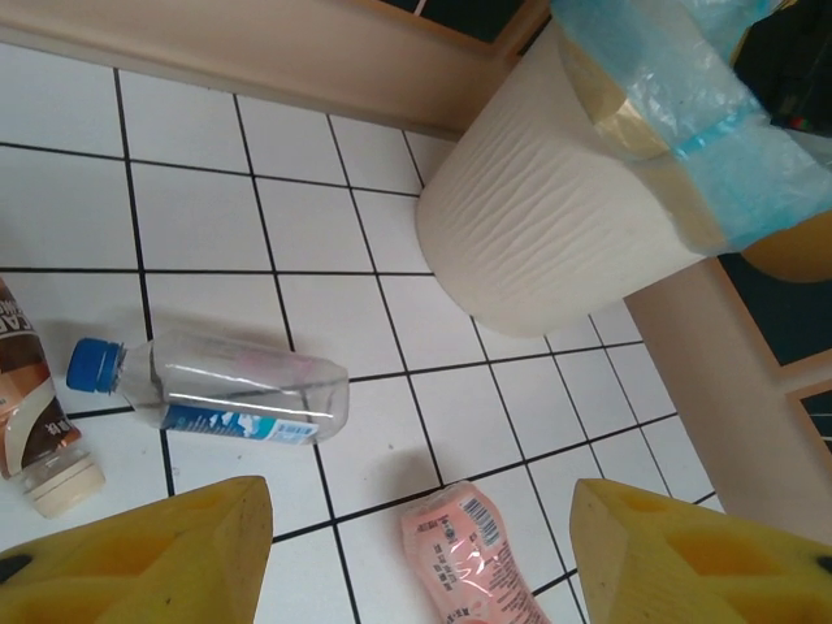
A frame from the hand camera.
Input: Would the robot find the blue-capped bottle at column 217, row 386 narrow enough for its fingers, which open to 30 mm?
1. No
2. Yes
Output: 1.
Input: Seen from the wrist camera, is moving the brown-label bottle at column 35, row 428 toward the blue-capped bottle at column 217, row 386 a move to the right or to the left?
1. right
2. left
Output: 1.
Input: Would a person carrying the blue-capped bottle at column 217, row 386 over to the pink bottle at column 458, row 549 have to move it toward the right or the left side of the photo?
1. right
2. left
Output: 1.
Input: Which way, up or down in the image, would the blue-capped bottle at column 217, row 386 have to slide to end up at the pink bottle at column 458, row 549?
1. up
2. down
Output: 2.
Input: Toward the brown-label bottle at column 35, row 428 in the image: is the pink bottle at column 458, row 549 moved up or down?
1. down
2. up
Output: 2.
